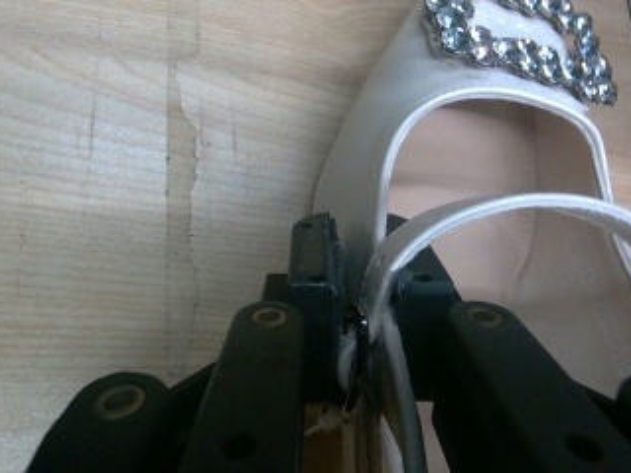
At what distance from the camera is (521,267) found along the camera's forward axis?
0.158 meters

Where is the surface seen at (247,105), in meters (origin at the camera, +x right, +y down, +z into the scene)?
(-0.022, -0.042, 0.137)

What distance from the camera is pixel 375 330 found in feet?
0.277

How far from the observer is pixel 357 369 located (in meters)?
0.085

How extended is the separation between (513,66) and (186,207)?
106 mm

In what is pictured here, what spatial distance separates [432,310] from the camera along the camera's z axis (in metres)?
0.080

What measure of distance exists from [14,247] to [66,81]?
4.9 centimetres

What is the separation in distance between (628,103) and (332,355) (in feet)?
0.624

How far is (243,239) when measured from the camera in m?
0.130

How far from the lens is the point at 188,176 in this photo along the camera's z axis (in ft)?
0.420

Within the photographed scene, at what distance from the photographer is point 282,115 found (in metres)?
0.140

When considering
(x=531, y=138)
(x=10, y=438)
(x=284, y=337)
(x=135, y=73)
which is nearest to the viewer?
(x=284, y=337)

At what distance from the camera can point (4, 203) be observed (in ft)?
0.370

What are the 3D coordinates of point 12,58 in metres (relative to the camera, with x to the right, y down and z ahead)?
(-0.086, -0.050, 0.119)

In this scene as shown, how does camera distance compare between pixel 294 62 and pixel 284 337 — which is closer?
pixel 284 337

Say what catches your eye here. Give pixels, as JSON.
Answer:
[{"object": "sparkly buckle", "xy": [527, 44]}]

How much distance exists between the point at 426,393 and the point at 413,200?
0.244ft

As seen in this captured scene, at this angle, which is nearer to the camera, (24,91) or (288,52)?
(24,91)
